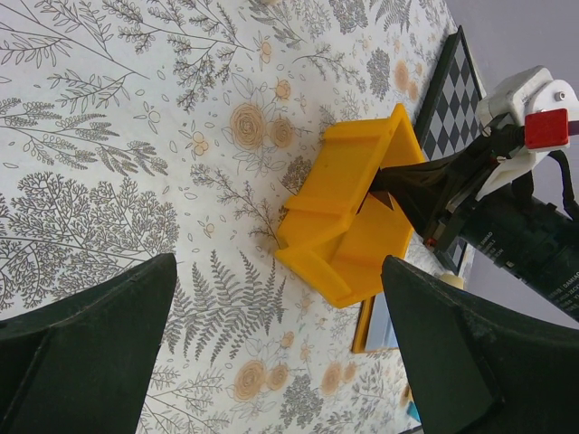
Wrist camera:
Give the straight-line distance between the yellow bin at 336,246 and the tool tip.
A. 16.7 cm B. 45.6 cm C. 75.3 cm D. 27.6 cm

D

